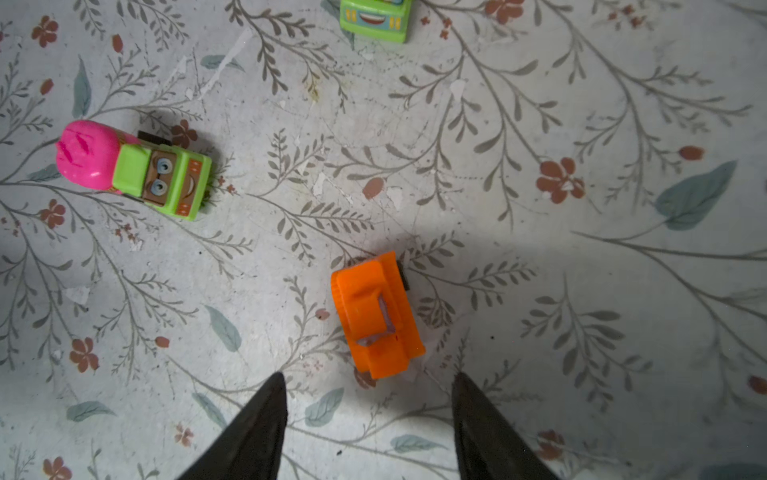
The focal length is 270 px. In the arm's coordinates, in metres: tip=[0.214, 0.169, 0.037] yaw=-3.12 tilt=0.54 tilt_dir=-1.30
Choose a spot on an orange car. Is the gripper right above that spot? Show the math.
Orange car: at (376, 315)
Spot straight below the gripper: (369, 378)
Gap right in the image: about 0.004 m
Gap up in the image: about 0.025 m
Image right, in the arm's axes = (cos(yaw), sin(yaw)) = (cos(-3.12), sin(-3.12)) = (-1.000, -0.022)
Image up, in the arm's axes = (-sin(yaw), cos(yaw)) = (0.022, -1.000)
Move = gap right * image right + gap up * image up = 0.004 * (-1.000, -0.022) + 0.025 * (0.022, -1.000) = (-0.003, -0.025) m
Target = tip + move = (0.214, 0.169) + (-0.003, -0.025) = (0.211, 0.144) m
Length of the move = sqrt((-0.003)^2 + (-0.025)^2) = 0.025 m
Lined up (within 0.02 m)? 0.025 >= 0.02, so no
